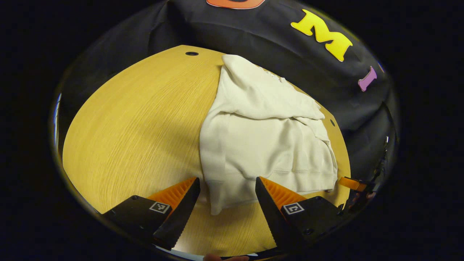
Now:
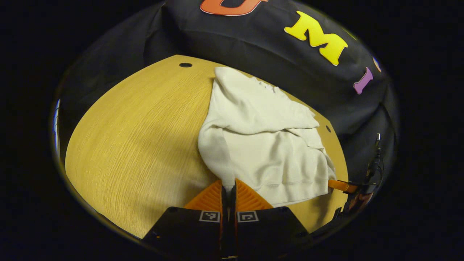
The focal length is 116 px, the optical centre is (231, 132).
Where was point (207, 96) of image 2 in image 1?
[215, 81]
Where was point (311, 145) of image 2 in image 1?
[318, 136]
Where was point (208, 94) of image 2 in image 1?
[216, 79]
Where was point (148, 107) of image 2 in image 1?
[153, 91]
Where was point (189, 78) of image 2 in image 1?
[196, 65]
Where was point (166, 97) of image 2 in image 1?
[172, 81]
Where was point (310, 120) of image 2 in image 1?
[316, 112]
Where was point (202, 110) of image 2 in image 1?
[210, 95]
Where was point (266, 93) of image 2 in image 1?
[274, 82]
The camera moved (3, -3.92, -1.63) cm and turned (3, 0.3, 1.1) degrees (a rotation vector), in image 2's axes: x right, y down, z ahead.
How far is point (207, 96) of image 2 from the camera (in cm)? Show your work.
In image 1: (215, 81)
Lens distortion: too large to triangulate
Depth ≈ 48.7 cm
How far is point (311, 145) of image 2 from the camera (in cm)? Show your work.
In image 1: (318, 136)
Lens distortion: too large to triangulate
Depth ≈ 49.5 cm
